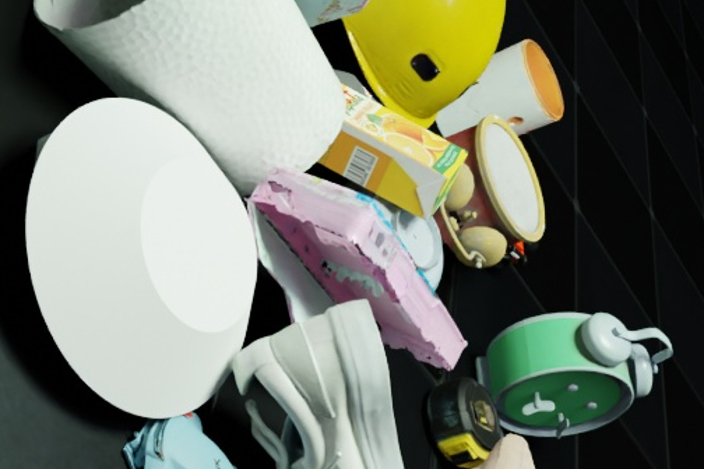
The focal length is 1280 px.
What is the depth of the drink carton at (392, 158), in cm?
96.5
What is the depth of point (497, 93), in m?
1.201
